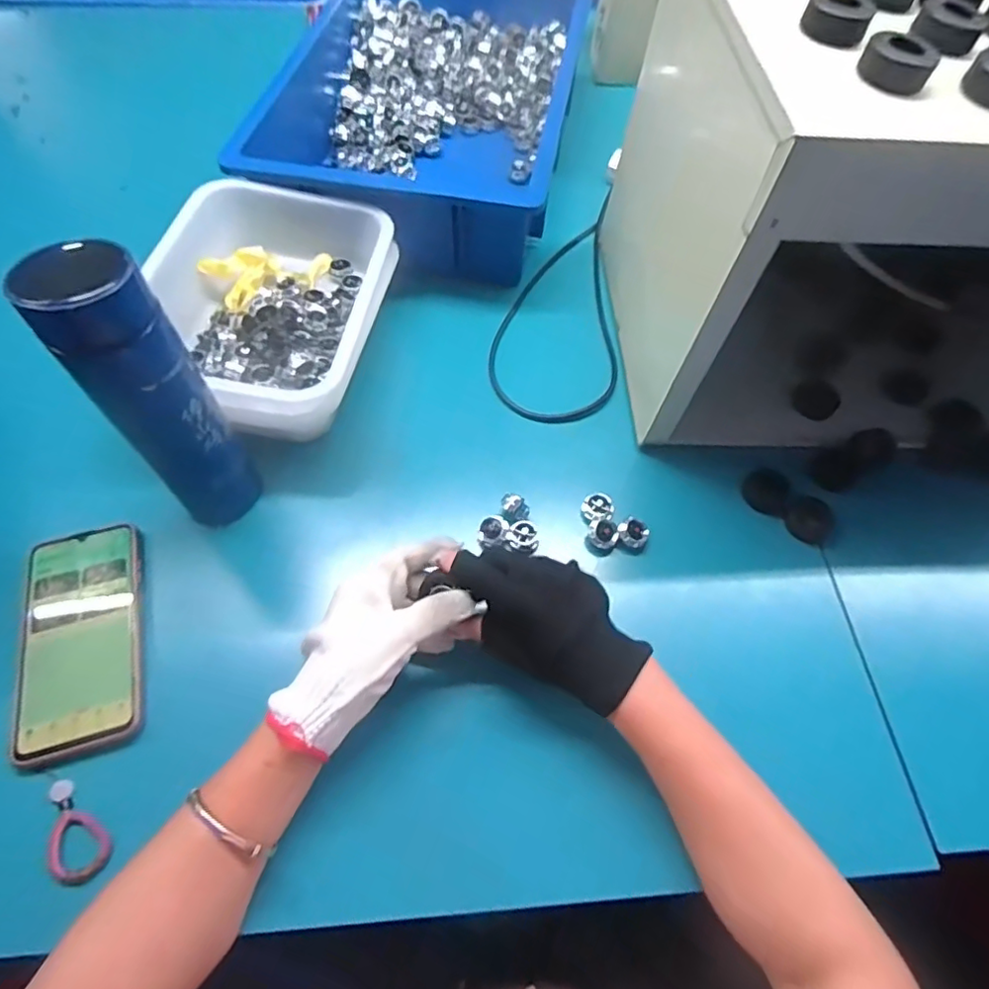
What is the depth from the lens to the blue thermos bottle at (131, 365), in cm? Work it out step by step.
Edge pixels: (45, 246), (252, 506)
Real size parallel to the image plane: about 22.9 cm
Size in pixels = sqrt((252 - 45)^2 + (506 - 246)^2) = 332 px
Focal length: about 590 px
Depth = focal length * real size / size in pixels = 590 * 22.9 / 332 = 40.7 cm
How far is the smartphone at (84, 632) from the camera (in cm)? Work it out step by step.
Edge pixels: (75, 533), (75, 758)
Real size parallel to the image plane: about 16.4 cm
Size in pixels = 758 - 533 = 225 px
Depth = focal length * real size / size in pixels = 590 * 16.4 / 225 = 43.0 cm
